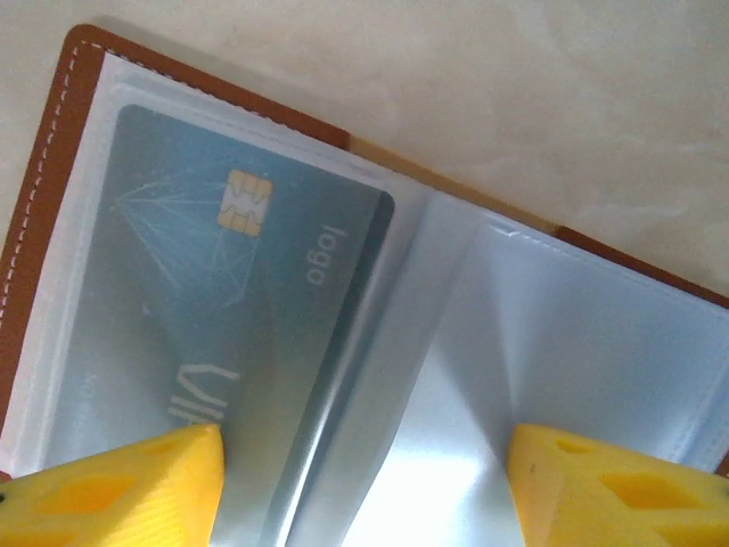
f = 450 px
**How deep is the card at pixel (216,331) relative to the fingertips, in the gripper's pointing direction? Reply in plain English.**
Ignoring sideways offset, the card at pixel (216,331) is ahead of the fingertips along the gripper's pointing direction by 6 millimeters.

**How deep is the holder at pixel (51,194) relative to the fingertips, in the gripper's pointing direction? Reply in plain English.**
Ignoring sideways offset, the holder at pixel (51,194) is ahead of the fingertips along the gripper's pointing direction by 18 millimeters.

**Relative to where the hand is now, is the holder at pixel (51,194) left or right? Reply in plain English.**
In the photo, the holder at pixel (51,194) is found to the left of the gripper.

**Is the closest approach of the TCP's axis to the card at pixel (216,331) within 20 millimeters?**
no

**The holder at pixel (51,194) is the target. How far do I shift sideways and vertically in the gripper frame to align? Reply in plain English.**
To line the gripper up with the holder at pixel (51,194) in its own frame, it should move 63 millimeters to the left and 49 millimeters up.

